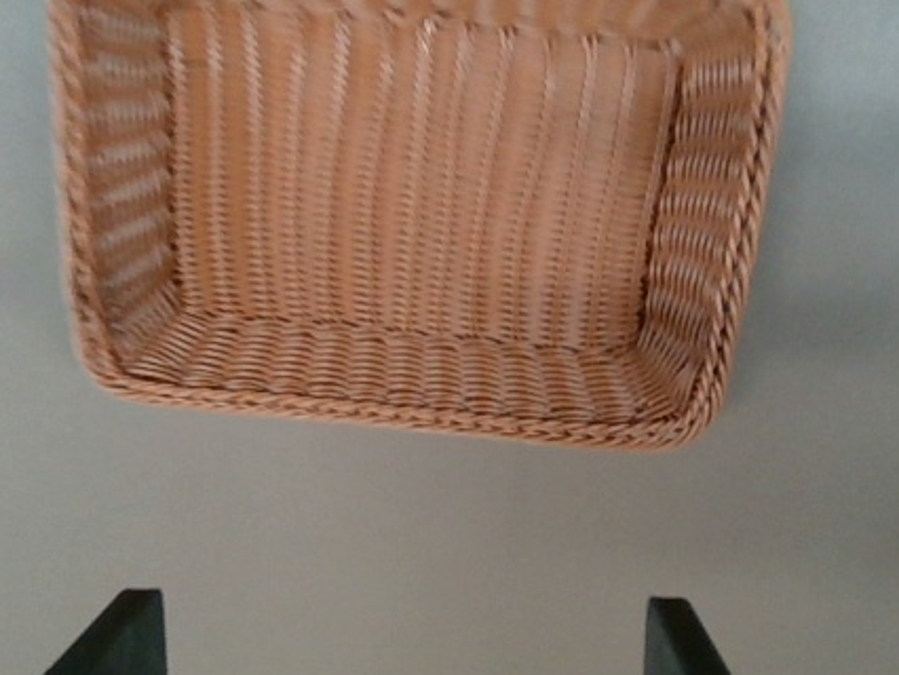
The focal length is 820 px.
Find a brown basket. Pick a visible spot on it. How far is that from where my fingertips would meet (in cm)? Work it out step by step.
Where the fingertips would meet: pixel (406, 641), depth: about 16.4 cm
Brown basket: pixel (412, 176), depth: about 45.6 cm
Forward = object depth - fingertip depth = 45.6 - 16.4 = 29.2 cm
Right of the fingertips: about -1.5 cm
Down from the fingertips: about -14.9 cm
Total distance = sqrt(forward^2 + right^2 + down^2) = sqrt(29.2^2 + (-1.5)^2 + (-14.9)^2) = 32.8 cm
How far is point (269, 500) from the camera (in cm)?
52.8
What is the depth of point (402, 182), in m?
0.458
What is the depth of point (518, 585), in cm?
54.4
